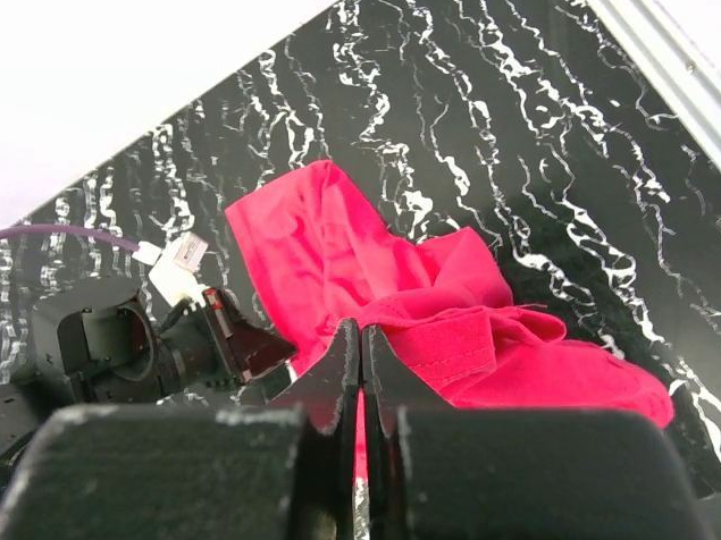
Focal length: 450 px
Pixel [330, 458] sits 6.1 centimeters from the camera.
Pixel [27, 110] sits 63.5 centimeters from the camera.
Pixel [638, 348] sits 38.2 centimeters from the camera.
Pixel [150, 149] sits 72.2 centimeters from the camera.
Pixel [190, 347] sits 39.9 centimeters from the camera.
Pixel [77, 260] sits 72.4 centimeters from the camera.
